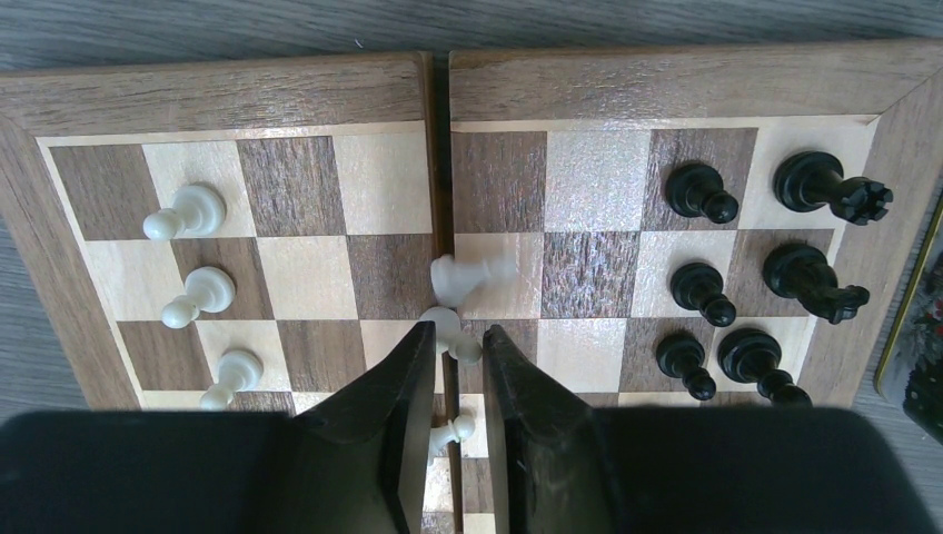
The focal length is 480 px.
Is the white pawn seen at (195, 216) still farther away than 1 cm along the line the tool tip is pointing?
yes
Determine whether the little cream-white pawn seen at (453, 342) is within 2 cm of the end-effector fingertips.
yes
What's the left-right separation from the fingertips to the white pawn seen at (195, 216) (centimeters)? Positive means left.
+7.7
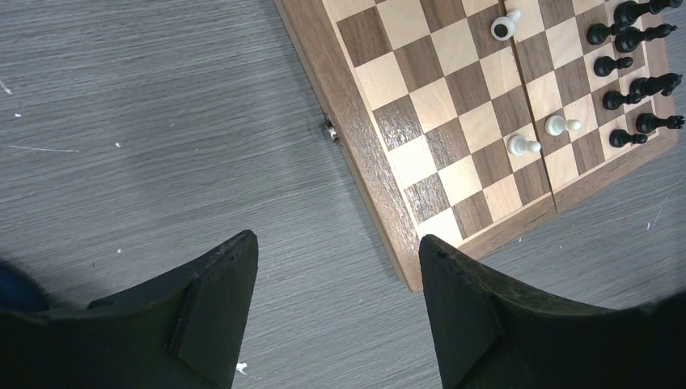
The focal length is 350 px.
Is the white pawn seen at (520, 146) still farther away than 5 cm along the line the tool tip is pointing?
yes
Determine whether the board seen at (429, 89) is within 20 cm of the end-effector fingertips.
yes
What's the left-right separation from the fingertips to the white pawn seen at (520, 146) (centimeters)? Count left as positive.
-13.8
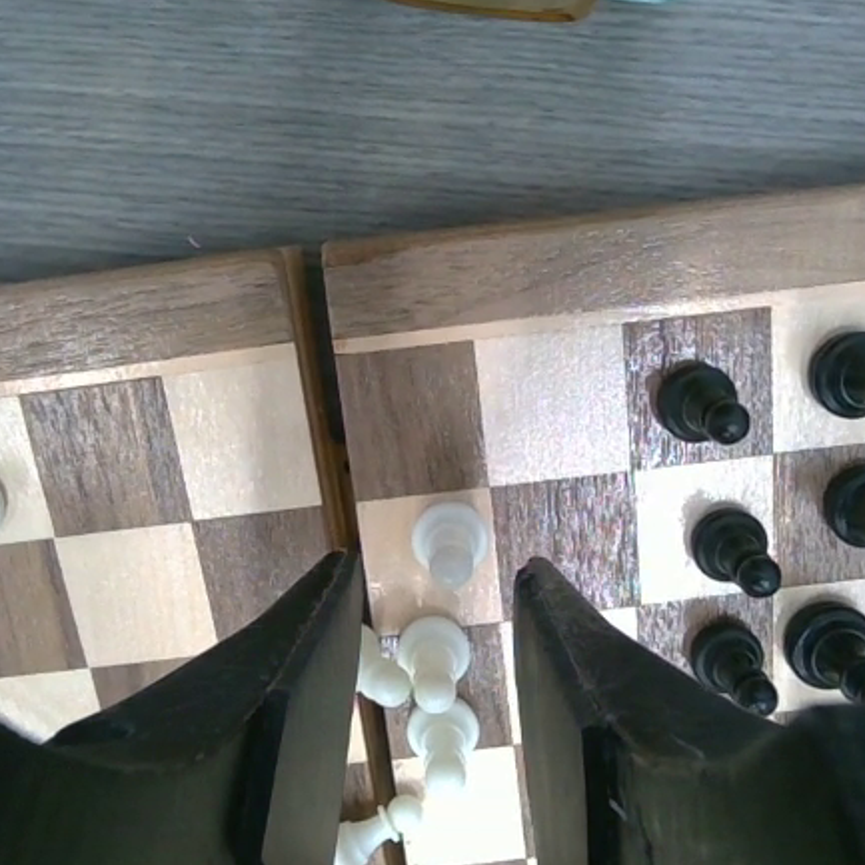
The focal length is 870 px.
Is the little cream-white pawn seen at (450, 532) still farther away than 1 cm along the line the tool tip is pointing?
yes
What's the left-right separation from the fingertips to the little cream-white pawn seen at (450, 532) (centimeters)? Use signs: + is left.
-0.3
